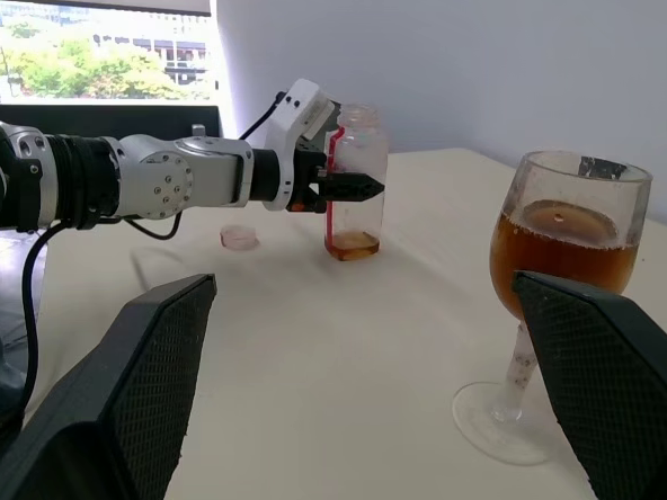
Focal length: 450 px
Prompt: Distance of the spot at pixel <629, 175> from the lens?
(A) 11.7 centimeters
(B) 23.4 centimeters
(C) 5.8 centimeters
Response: B

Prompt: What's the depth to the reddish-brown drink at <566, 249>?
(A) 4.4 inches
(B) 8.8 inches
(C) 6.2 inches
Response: B

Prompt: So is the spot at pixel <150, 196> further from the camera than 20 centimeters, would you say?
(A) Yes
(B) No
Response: A

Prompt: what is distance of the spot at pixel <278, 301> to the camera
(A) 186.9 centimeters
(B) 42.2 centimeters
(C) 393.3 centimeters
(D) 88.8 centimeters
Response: B

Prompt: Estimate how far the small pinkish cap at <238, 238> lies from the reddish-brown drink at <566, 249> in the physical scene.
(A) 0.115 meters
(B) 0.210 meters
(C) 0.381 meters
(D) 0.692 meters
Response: C

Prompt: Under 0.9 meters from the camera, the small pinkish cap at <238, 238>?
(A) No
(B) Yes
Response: B

